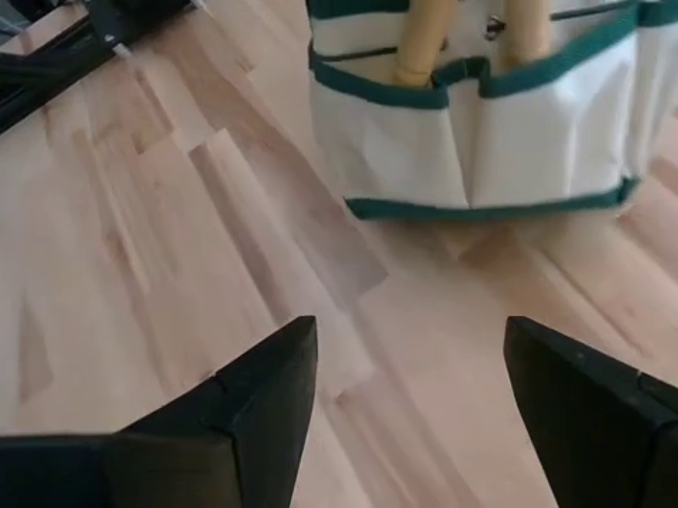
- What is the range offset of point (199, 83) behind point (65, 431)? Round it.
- 0.13 metres
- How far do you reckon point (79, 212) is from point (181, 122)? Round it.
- 0.13 metres
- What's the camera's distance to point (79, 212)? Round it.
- 0.47 metres
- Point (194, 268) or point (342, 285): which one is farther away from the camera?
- point (194, 268)
